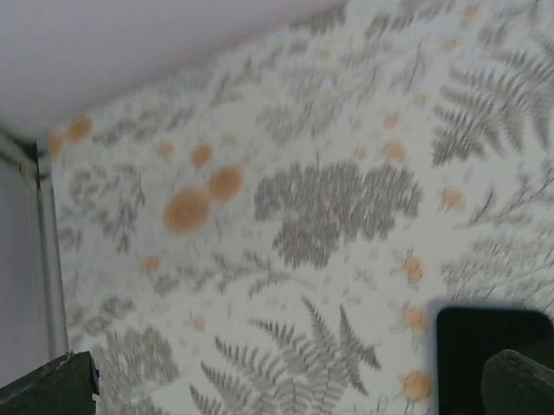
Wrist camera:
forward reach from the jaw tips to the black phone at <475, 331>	13.7 cm
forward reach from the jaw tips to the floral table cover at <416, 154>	24.4 cm
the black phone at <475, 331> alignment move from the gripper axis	12.0 cm right, then 9.8 cm down
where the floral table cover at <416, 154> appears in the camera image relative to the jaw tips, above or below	above
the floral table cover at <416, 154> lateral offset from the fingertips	10.2 cm right
